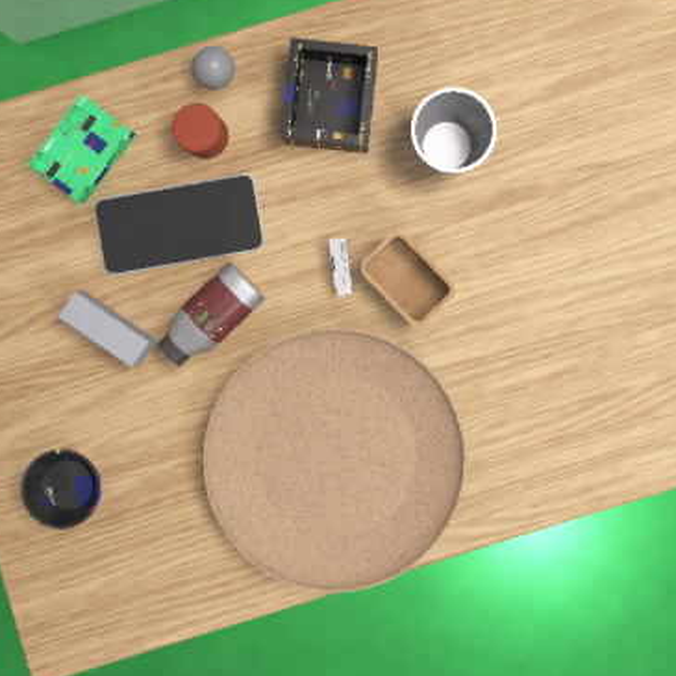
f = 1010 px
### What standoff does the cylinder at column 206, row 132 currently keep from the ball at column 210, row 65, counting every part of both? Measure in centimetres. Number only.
1.9

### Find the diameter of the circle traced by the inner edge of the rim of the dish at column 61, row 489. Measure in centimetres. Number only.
6.6

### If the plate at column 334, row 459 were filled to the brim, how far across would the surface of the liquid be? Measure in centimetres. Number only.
23.3

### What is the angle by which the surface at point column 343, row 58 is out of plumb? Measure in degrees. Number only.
6

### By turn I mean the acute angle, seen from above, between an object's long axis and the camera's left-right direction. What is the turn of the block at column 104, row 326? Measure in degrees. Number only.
34

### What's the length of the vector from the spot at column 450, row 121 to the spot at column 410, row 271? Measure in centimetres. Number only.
14.5

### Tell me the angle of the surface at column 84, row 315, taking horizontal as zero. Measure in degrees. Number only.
1

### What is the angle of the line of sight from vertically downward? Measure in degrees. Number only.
3

